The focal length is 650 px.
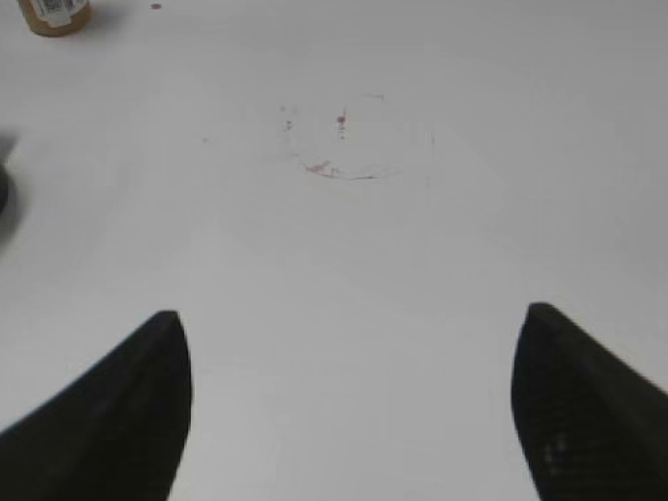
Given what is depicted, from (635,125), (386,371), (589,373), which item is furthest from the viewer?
(635,125)

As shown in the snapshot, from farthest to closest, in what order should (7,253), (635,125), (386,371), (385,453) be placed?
(635,125) > (7,253) > (386,371) > (385,453)

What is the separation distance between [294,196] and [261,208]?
2.3cm

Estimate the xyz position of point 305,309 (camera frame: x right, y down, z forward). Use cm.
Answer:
(-1.6, 3.3, 37.0)

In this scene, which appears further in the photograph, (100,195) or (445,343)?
(100,195)

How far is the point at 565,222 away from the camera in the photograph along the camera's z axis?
1.334 feet

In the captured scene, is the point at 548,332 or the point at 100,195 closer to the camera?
the point at 548,332

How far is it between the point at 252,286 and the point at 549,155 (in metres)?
0.22

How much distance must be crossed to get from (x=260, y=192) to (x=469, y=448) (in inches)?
8.03

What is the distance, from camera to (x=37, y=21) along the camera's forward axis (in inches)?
20.22

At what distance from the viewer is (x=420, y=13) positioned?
0.55 m

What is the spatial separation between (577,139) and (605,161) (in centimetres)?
2.6

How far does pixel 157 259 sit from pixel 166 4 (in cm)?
27.0

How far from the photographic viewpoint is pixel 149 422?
3.92 inches

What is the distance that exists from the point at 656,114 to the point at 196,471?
393mm

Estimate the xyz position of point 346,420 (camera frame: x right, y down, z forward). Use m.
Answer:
(0.007, 0.085, 0.331)

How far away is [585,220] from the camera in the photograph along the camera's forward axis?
406 millimetres

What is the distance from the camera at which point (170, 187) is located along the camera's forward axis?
42.6 cm

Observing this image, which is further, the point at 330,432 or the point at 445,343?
the point at 445,343

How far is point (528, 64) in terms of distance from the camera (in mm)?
505

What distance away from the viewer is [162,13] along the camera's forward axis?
1.789 feet

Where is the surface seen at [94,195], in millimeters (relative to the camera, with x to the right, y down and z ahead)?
(-152, -35, 423)

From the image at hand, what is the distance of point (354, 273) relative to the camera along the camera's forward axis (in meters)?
0.38
